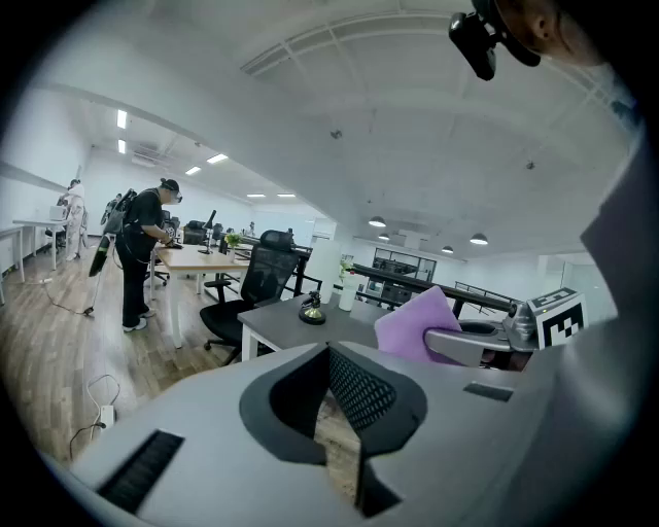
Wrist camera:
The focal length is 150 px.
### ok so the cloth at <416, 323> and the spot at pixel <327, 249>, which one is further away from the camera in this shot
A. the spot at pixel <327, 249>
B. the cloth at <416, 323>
A

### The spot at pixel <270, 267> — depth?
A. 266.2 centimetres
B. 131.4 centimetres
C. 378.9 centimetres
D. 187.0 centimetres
B

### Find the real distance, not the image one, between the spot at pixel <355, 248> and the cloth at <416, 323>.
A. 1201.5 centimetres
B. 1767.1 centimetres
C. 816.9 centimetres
C

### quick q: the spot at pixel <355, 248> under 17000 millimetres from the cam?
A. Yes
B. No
A

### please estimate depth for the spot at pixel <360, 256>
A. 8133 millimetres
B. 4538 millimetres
A

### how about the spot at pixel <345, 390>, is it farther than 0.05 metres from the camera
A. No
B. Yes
B

